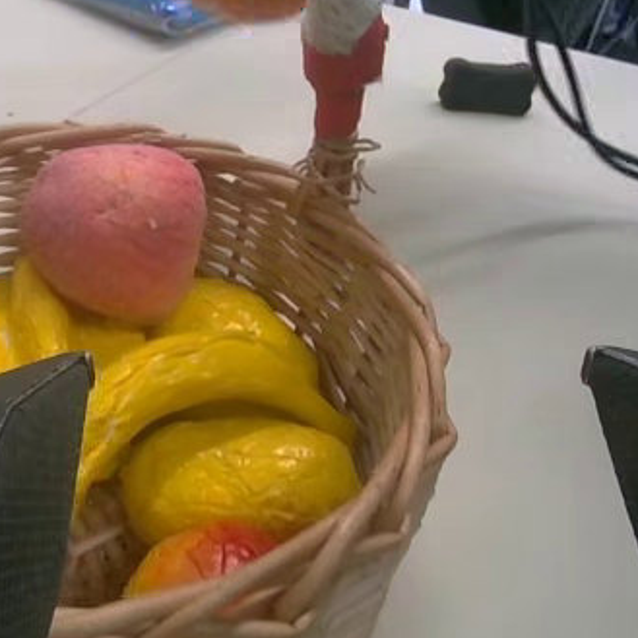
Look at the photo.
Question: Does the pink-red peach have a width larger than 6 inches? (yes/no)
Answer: No.

